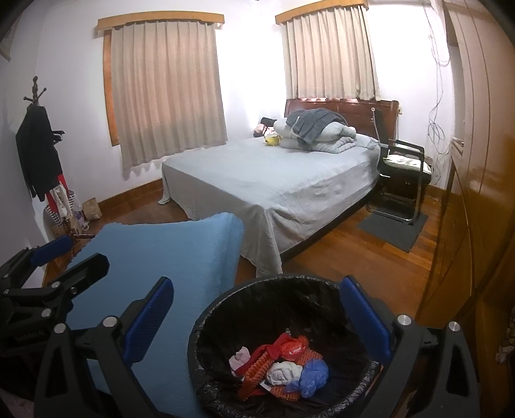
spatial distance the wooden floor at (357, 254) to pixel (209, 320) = 1.152 metres
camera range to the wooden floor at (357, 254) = 1.225 metres
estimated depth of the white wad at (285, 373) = 0.313 metres
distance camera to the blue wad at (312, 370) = 0.299 metres
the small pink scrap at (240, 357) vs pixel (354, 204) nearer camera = The small pink scrap at (240, 357)
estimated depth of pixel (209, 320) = 0.355 metres
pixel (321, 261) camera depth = 1.211 metres
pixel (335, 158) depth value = 1.570 metres
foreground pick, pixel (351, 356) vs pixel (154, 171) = Pixel (351, 356)
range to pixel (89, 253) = 0.585 metres
